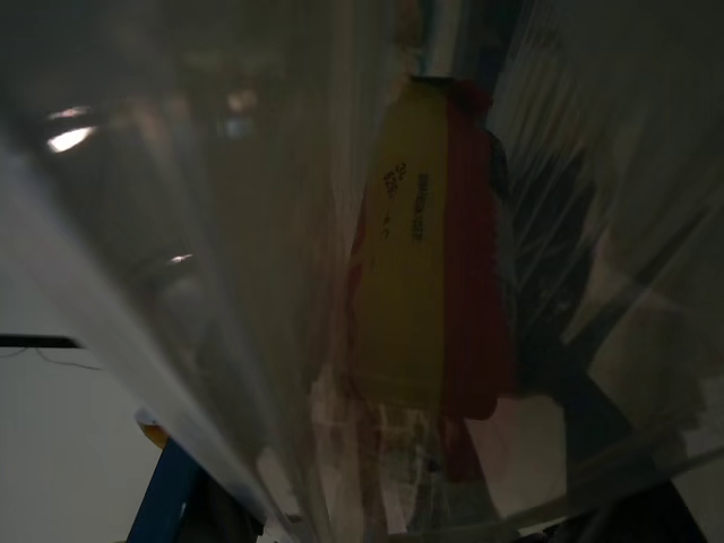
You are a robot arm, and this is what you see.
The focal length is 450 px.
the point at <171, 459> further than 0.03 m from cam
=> Yes
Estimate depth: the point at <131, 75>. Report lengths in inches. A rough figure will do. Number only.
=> 7
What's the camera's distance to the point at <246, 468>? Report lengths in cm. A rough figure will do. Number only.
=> 9
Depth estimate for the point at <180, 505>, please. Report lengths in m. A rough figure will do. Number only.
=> 0.06
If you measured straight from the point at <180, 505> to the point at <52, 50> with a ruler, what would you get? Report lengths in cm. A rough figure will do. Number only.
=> 19
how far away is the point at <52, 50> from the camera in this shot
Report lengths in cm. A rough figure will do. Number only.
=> 17
